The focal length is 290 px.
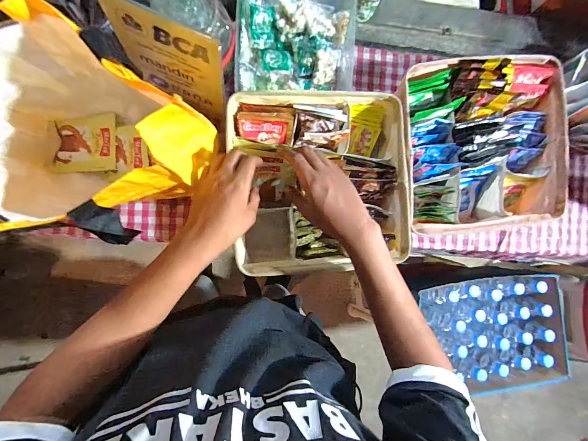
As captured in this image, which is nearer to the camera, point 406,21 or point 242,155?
point 242,155

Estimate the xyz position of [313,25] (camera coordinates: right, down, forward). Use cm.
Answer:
(3.3, -33.7, 50.6)

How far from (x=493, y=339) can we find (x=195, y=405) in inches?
35.21

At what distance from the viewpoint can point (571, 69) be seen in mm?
533

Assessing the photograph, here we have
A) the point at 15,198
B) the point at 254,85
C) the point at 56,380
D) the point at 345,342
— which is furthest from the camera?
the point at 345,342

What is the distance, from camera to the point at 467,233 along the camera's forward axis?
0.593m

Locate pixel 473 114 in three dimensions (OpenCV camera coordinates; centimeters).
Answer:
(30.6, -18.1, 50.1)

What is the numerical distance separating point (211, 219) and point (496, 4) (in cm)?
91.8

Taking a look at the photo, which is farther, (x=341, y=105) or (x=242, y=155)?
(x=341, y=105)

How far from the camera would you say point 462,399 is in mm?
339

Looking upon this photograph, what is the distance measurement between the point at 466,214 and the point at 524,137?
16.3cm

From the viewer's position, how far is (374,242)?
1.273 feet

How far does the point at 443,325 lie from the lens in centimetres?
82.8

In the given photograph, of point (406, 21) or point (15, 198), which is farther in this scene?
point (406, 21)

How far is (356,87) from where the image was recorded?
0.575m

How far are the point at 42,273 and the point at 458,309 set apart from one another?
162.6cm

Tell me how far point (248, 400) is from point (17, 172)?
43.5 centimetres

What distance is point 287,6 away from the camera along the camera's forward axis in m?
0.494

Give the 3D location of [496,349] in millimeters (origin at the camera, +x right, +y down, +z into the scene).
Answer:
(566, 359, 820)

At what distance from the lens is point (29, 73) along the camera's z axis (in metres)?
0.363

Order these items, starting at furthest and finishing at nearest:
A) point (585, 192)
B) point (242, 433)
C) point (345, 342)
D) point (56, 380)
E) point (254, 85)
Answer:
point (345, 342) → point (585, 192) → point (254, 85) → point (56, 380) → point (242, 433)

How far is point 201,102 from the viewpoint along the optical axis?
0.494 m

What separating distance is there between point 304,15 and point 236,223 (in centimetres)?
38.4
